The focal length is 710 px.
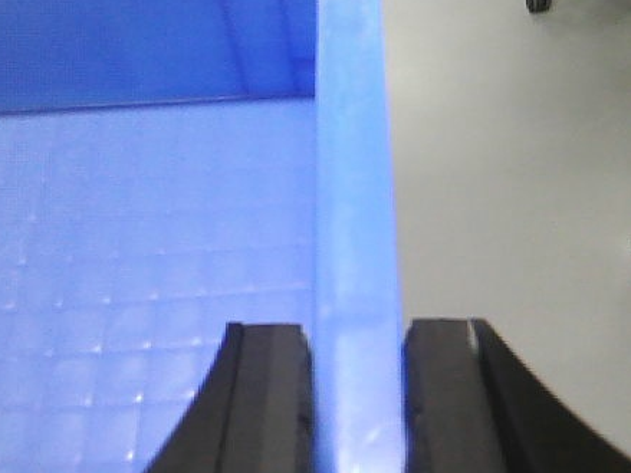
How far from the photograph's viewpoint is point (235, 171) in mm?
320

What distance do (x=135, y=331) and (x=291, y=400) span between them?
21.2 cm

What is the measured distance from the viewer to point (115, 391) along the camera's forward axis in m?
0.28

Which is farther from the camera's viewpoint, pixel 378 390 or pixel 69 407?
pixel 69 407

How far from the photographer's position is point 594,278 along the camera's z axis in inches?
48.95

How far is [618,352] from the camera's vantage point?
1.17 m

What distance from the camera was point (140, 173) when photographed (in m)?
0.32

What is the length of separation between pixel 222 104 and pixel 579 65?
4.523 ft

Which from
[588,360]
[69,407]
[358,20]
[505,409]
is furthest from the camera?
[588,360]

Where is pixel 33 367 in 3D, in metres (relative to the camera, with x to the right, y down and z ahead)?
(-0.110, 0.051, 0.291)

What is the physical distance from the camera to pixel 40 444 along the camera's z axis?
0.906 ft

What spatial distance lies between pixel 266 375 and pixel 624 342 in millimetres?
1213

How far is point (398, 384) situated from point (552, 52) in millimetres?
1596

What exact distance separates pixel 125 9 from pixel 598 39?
4.902 ft

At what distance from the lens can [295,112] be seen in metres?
0.33

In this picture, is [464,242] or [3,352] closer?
[3,352]

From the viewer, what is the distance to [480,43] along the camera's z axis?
1.62 m

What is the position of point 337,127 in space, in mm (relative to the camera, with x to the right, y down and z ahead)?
(4, -19, 120)

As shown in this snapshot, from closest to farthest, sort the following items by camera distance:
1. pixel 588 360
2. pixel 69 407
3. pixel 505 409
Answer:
pixel 505 409, pixel 69 407, pixel 588 360

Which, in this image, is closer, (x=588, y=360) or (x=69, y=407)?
(x=69, y=407)

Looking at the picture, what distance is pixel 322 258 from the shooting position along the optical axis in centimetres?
10.7

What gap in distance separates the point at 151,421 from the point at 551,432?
0.22 metres

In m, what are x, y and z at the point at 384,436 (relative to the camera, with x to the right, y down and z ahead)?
(0.010, 0.028, 0.103)
